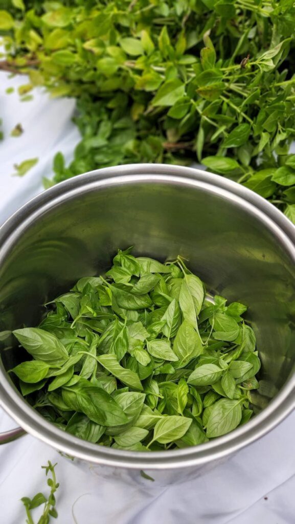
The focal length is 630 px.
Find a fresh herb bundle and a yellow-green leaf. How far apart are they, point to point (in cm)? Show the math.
Fresh herb bundle: at (141, 359), depth: about 54.9 cm
Yellow-green leaf: at (169, 93), depth: about 65.9 cm
Gap across the image: about 26.2 cm
Depth gap = 65.9 - 54.9 = 11.0 cm
Straight-line distance = sqrt(gap across the image^2 + depth gap^2) = sqrt(26.2^2 + 11.0^2) = 28.4 cm
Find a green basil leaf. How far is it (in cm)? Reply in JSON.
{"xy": [95, 405], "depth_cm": 50.8}
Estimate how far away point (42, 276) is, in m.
0.599
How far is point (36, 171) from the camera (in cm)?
79.8
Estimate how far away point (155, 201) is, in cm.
60.7
